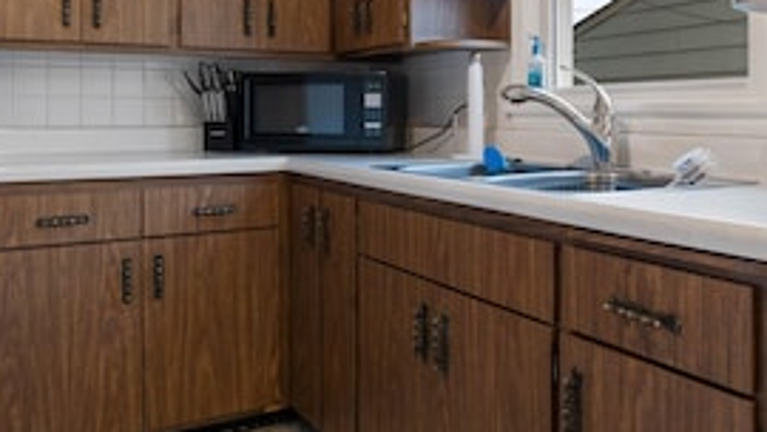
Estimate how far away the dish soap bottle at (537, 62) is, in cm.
227.5
